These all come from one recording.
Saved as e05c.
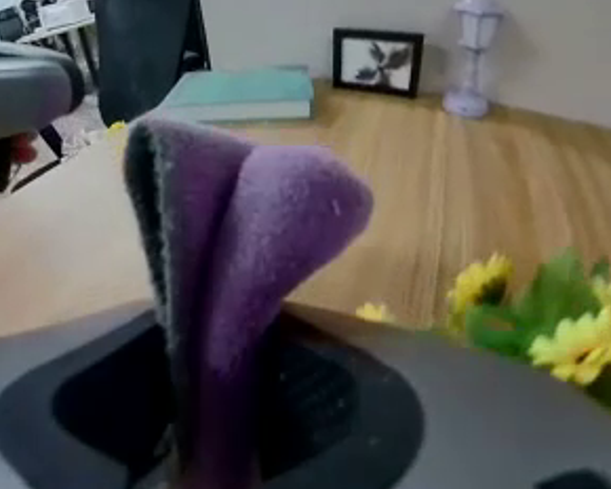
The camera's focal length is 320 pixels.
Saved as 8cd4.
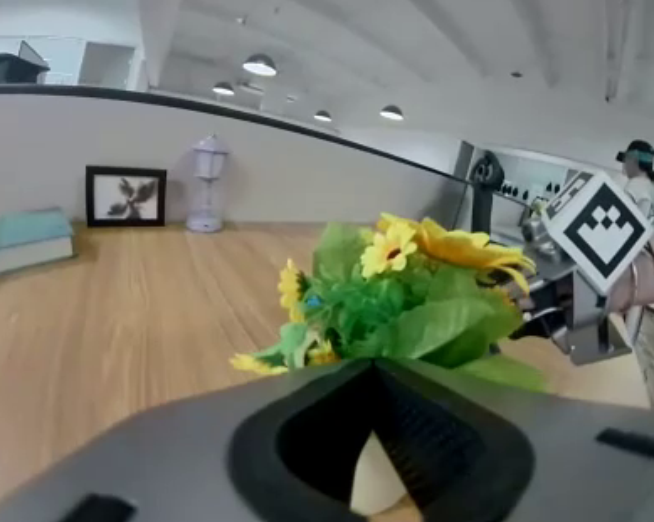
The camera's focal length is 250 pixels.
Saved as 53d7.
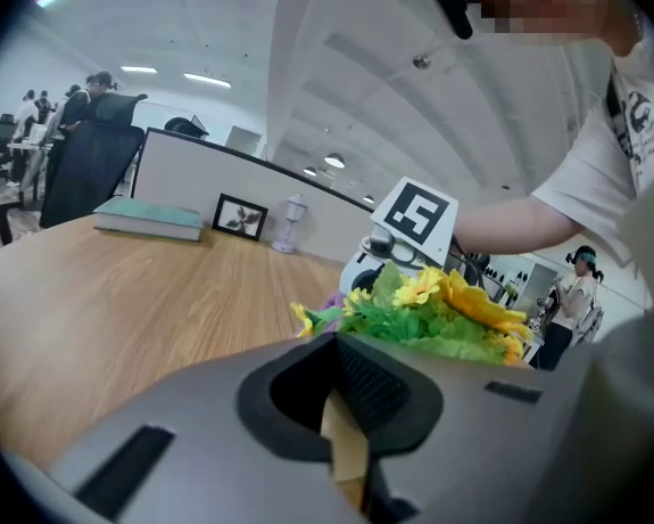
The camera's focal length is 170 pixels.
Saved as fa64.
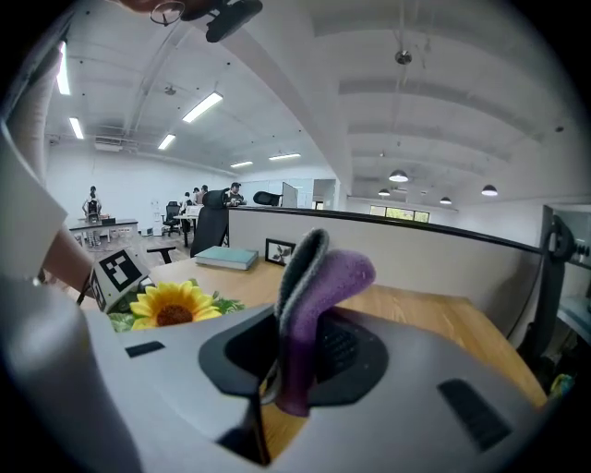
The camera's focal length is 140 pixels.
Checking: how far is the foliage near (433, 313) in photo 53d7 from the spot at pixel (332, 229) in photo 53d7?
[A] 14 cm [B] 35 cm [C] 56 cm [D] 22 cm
C

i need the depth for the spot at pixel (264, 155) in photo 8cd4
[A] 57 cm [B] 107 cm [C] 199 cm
A

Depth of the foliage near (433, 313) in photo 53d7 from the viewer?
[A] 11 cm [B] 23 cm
A

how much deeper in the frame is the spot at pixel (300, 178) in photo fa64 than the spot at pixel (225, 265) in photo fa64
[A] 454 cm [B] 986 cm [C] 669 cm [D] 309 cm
A

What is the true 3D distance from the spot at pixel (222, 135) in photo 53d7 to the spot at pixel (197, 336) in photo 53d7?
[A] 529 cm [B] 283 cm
A

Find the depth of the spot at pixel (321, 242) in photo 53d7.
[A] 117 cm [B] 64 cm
B

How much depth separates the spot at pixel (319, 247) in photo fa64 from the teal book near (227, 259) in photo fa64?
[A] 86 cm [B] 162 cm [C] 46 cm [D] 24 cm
C

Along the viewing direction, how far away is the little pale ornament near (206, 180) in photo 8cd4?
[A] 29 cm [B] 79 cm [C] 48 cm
C

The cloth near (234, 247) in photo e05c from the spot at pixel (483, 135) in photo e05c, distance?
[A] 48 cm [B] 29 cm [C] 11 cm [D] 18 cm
A

